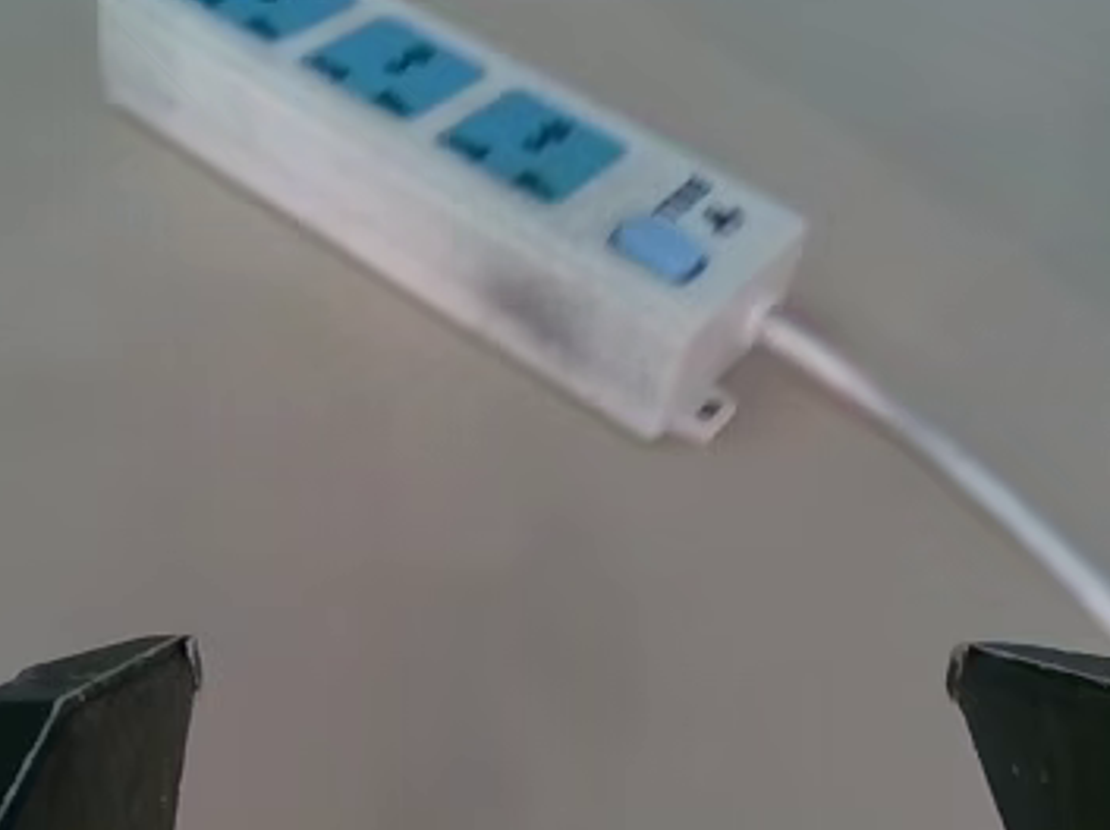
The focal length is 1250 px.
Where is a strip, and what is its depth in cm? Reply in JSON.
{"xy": [441, 155], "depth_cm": 27.7}
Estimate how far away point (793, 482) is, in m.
0.28
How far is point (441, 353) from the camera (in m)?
0.29
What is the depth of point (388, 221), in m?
0.29
